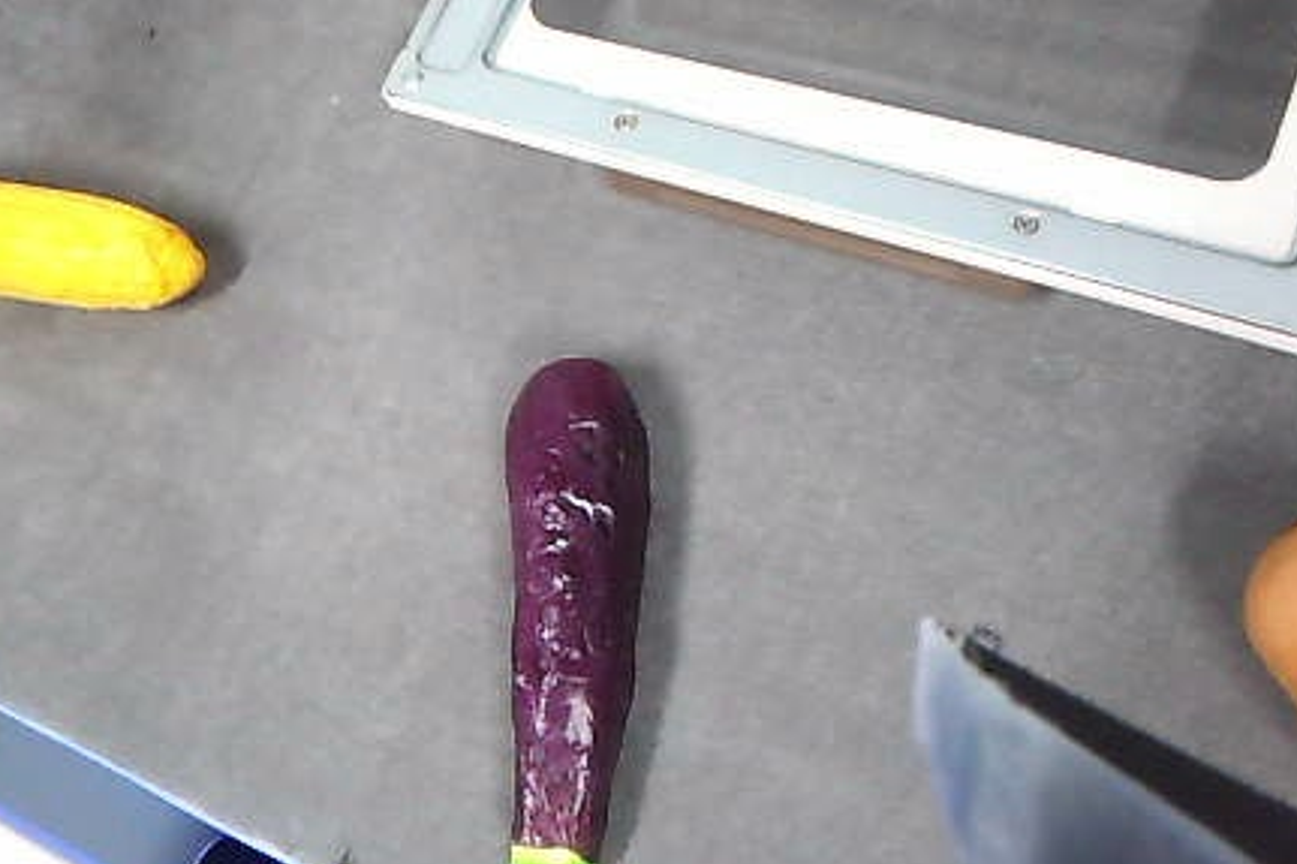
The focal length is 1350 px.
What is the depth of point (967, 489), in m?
0.40
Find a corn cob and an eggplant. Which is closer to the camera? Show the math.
Corn cob: pixel (37, 242), depth ~ 47.9 cm
Eggplant: pixel (570, 621), depth ~ 38.7 cm
Comparison: 38.7 < 47.9
Closer to the camera: eggplant
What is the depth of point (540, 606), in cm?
39.0
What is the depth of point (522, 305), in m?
0.46
